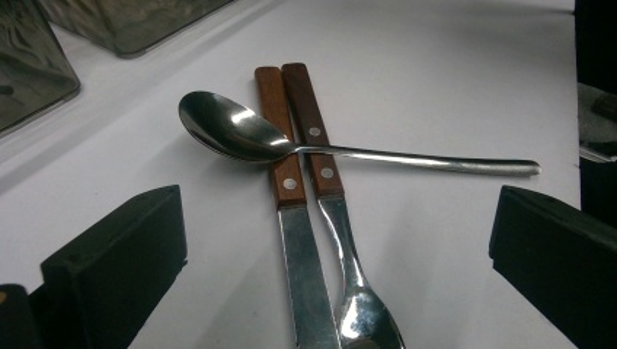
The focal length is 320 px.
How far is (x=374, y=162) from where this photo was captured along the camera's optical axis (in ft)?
0.551

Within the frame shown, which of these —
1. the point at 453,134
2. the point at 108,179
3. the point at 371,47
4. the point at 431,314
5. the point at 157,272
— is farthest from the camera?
the point at 371,47

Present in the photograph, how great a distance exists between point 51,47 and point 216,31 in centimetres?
10.5

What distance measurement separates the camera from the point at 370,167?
0.165m

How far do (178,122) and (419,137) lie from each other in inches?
5.35

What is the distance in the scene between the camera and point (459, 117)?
19.8 cm

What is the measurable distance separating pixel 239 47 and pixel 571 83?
0.811ft

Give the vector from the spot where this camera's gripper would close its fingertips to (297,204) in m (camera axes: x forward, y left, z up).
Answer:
(0.025, 0.014, -0.006)

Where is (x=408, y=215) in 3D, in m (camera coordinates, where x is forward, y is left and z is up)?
(0.149, -0.047, -0.020)

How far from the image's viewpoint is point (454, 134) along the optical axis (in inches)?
7.40

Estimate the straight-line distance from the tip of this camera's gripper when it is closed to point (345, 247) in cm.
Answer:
2.9

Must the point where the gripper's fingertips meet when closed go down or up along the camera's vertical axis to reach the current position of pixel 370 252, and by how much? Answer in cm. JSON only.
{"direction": "down", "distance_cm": 2.6}

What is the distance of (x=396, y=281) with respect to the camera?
0.423 ft

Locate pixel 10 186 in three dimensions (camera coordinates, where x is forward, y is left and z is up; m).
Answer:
(0.137, 0.131, -0.005)

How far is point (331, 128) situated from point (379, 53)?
9.4 centimetres

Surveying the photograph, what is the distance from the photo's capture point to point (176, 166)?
153 millimetres

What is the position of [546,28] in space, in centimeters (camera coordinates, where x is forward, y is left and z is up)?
(28.9, -22.0, 13.5)

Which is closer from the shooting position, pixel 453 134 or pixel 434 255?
pixel 434 255

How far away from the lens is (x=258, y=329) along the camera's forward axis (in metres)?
0.113

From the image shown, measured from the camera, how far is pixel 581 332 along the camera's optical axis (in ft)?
0.220

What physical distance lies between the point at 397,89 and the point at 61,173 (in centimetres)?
19.3

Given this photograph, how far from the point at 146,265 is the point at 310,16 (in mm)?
246

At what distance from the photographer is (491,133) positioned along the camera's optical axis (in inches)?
7.55

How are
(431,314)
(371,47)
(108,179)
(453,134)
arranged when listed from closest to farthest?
(431,314), (108,179), (453,134), (371,47)

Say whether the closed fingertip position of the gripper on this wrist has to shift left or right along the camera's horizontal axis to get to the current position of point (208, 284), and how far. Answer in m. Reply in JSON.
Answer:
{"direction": "left", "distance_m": 0.048}

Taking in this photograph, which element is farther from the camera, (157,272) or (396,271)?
(396,271)

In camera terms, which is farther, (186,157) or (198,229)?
(186,157)
